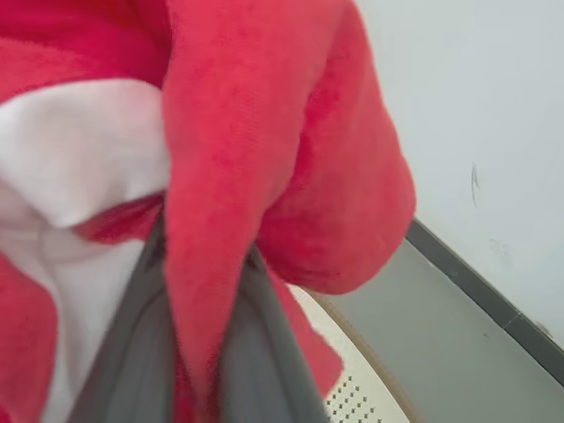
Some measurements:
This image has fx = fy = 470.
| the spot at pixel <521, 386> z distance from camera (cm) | 78.3 |
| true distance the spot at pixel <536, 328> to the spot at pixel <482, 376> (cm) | 12.3 |
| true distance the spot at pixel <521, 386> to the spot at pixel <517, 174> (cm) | 31.8 |
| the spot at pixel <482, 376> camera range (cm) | 81.4 |
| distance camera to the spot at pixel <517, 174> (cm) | 71.8 |
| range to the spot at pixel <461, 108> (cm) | 76.6 |
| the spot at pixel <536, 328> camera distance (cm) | 74.7 |
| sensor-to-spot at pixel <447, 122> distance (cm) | 79.0 |
